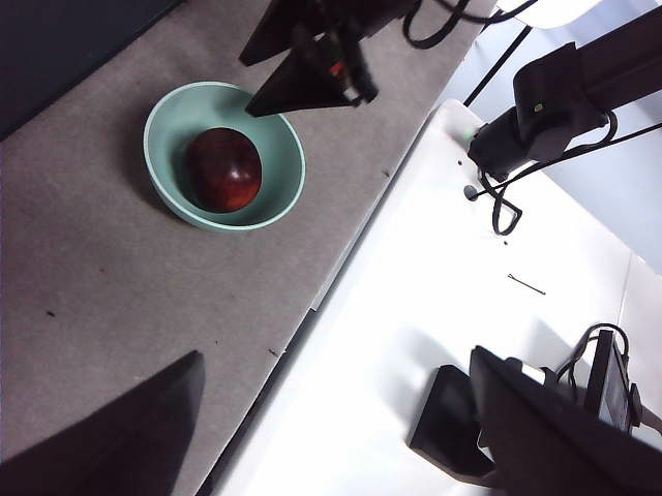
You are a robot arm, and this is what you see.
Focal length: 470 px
From this vantage point, how far off is the bowl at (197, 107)? (Unit: centimeters) -> 37.5
What translation, sideways and vertical only, points the jaws at the bowl? (Unit: centimeters) Use signs: + is left and up. -> (11.4, 4.5)
